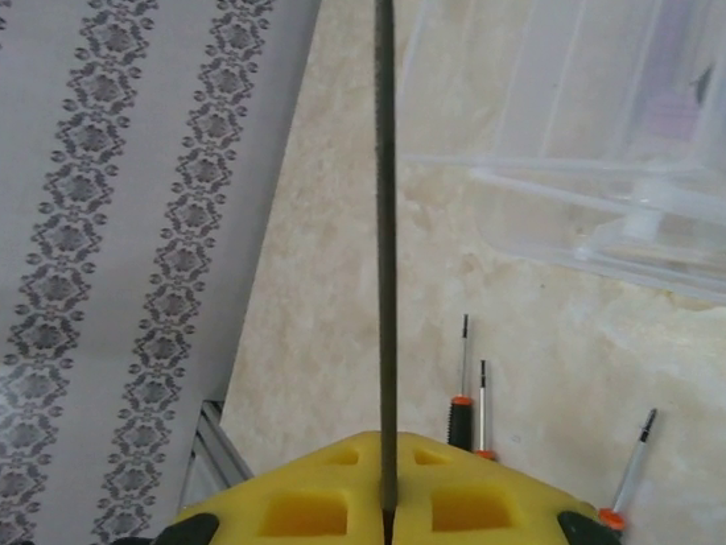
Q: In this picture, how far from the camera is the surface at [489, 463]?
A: The surface at [489, 463] sits about 7.8 cm away.
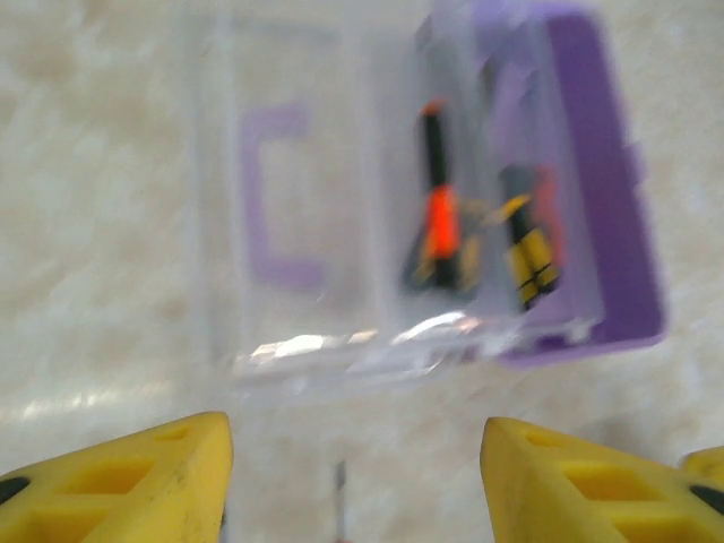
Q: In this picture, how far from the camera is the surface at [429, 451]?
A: The surface at [429, 451] sits about 31.5 cm away.
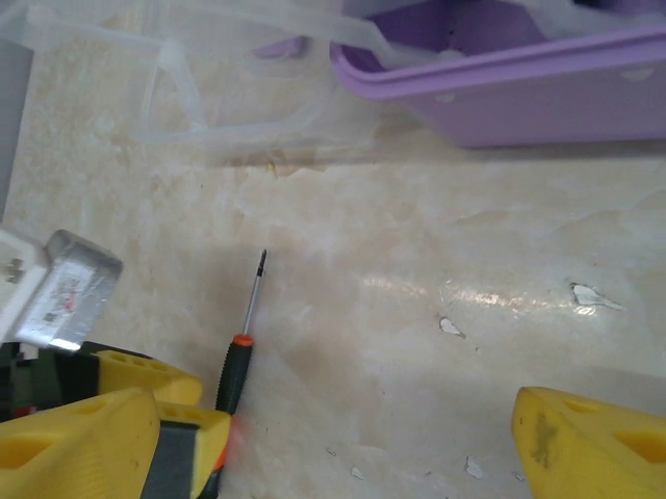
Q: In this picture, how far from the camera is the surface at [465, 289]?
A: The surface at [465, 289] sits about 16.7 cm away.
